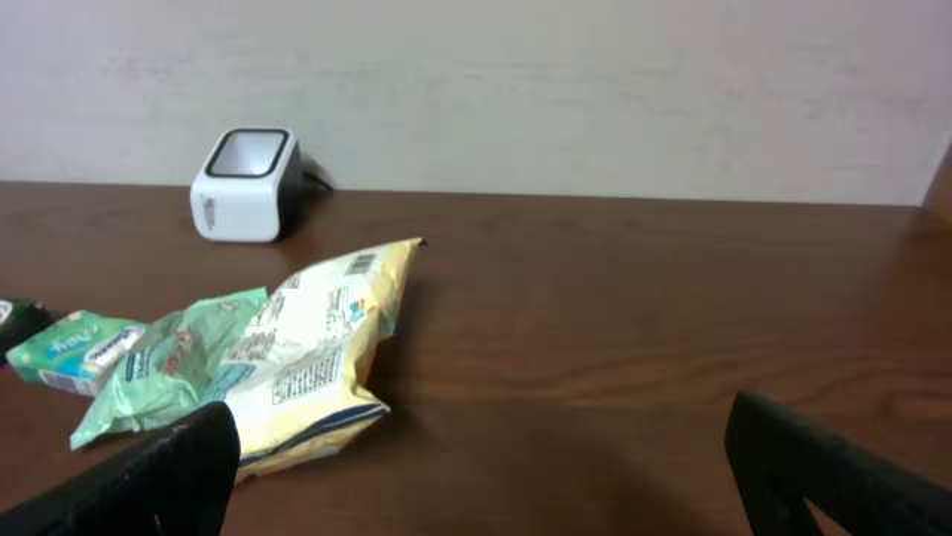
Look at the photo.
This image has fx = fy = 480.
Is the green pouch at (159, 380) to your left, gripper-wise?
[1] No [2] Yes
2
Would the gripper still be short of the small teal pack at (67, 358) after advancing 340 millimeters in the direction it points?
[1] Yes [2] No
2
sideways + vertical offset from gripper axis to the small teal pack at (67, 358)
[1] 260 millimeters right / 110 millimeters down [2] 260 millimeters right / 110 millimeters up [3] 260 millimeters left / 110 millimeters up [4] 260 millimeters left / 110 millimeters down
4
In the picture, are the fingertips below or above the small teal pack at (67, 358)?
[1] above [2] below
2
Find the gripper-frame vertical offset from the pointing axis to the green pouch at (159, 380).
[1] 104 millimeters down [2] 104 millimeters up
1
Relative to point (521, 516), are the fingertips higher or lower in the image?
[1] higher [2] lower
1
